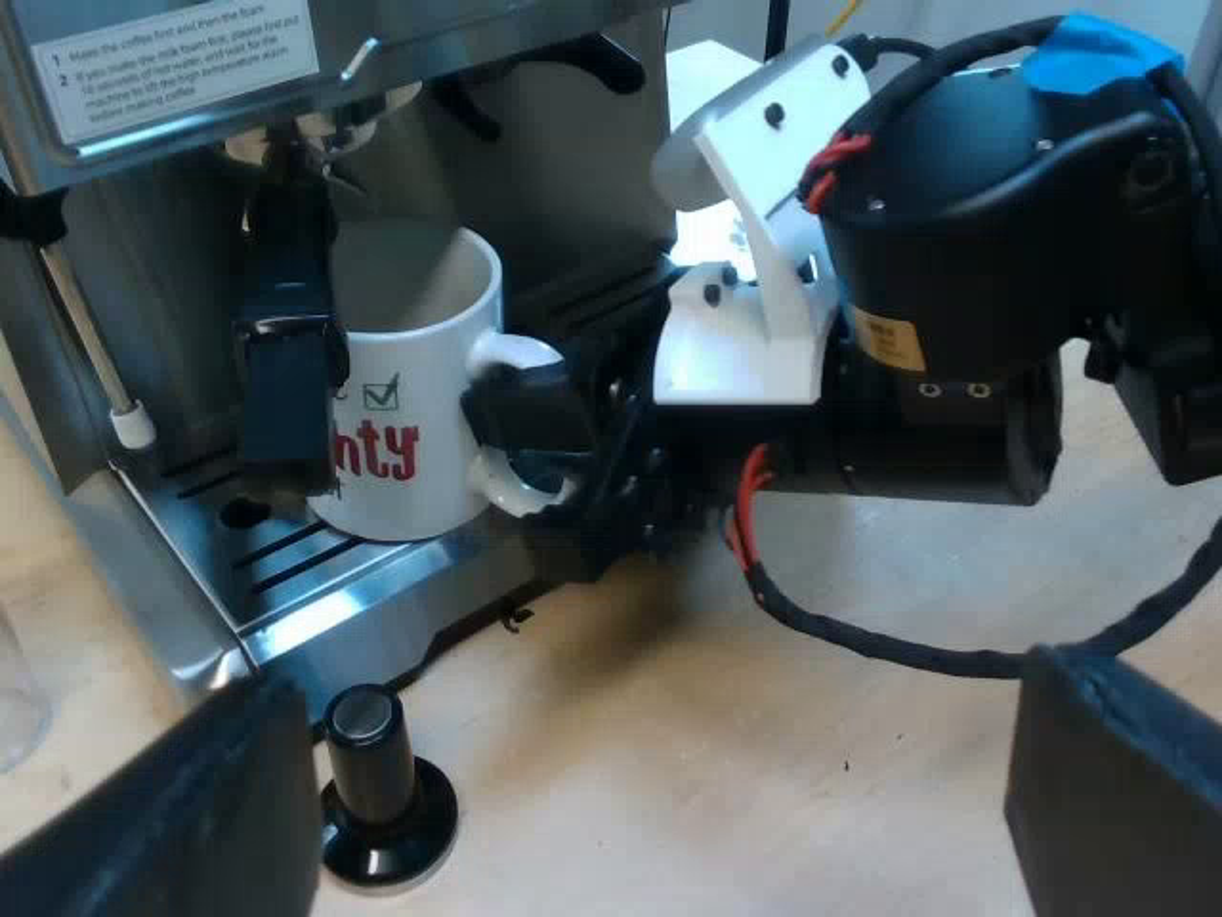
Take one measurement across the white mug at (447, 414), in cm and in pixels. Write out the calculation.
Real size ≈ 11.4 cm
Edge pixels: (437, 535), (465, 229)
Apparent size = √((465 − 437)² + (535 − 229)²) = 307 px
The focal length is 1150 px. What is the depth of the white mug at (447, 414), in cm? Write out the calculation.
Depth = focal length × real size / apparent size = 1150 × 11.4 / 307 = 42.7 cm
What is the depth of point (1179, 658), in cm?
47.7
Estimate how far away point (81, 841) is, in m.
0.084
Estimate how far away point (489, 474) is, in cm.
42.2
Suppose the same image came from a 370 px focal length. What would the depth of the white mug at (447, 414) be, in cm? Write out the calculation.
Depth = focal length × real size / apparent size = 370 × 11.4 / 307 = 13.7 cm
